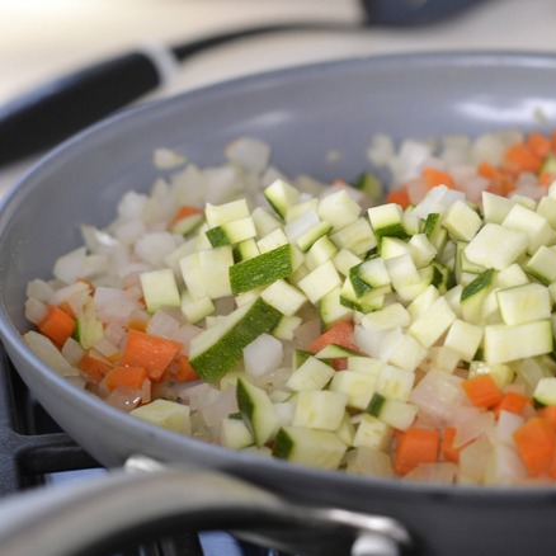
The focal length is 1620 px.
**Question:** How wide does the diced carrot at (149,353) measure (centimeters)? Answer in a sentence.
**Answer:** The estimated width of the diced carrot at (149,353) is 1.1 cm.

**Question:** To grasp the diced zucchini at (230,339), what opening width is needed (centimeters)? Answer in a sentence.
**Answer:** Side to side, the width of the diced zucchini at (230,339) is about 1.1 cm.

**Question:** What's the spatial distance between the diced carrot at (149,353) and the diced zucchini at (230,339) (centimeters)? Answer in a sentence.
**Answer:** The 3D distance between the diced carrot at (149,353) and the diced zucchini at (230,339) comes to 2.2 cm.

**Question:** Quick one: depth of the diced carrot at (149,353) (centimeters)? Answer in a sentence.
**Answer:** The distance between the lens and the diced carrot at (149,353) is 43.0 cm.

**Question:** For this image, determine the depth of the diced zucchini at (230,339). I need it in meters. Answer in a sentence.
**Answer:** Relative to the camera, the diced zucchini at (230,339) sits at a depth of 0.427 m.

